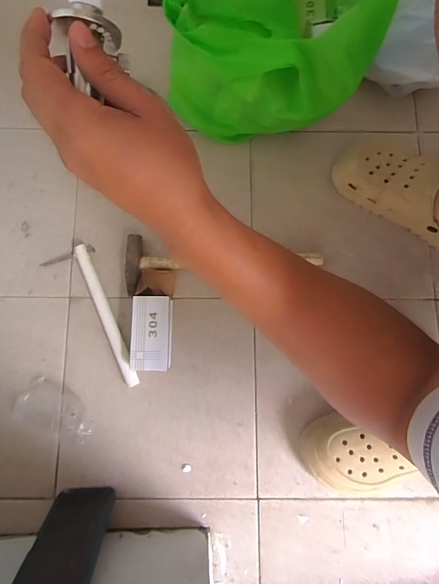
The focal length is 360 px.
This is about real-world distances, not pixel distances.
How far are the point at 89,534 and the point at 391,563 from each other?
1.407 feet

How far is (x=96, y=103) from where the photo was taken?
0.205 metres

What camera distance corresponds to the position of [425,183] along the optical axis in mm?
546

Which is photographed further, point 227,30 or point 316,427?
point 316,427

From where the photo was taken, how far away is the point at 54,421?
1.775 feet

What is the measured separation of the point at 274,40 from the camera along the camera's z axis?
1.487 feet

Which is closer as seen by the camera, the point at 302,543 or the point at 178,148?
the point at 178,148

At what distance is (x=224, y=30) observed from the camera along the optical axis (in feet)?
1.501

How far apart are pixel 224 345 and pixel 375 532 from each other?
34.6 centimetres

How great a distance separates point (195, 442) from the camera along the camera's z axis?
0.555 meters

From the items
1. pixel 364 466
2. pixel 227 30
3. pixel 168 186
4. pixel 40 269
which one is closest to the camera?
pixel 168 186

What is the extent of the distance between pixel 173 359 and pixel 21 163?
42.5cm

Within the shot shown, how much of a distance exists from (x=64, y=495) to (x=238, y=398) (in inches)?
11.17

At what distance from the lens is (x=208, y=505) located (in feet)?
1.804

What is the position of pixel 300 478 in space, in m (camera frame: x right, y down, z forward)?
(0.120, 0.279, 0.566)

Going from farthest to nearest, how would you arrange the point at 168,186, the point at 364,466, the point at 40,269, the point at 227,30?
the point at 40,269 → the point at 364,466 → the point at 227,30 → the point at 168,186

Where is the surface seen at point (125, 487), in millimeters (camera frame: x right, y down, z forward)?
(-140, 287, 547)

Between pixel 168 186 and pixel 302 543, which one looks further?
pixel 302 543

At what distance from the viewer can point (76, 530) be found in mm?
472

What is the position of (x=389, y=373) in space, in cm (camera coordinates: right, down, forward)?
(12.4, 5.9, 27.5)

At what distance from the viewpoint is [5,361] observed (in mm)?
552

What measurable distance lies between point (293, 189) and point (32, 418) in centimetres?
54.9

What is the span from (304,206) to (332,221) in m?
0.054
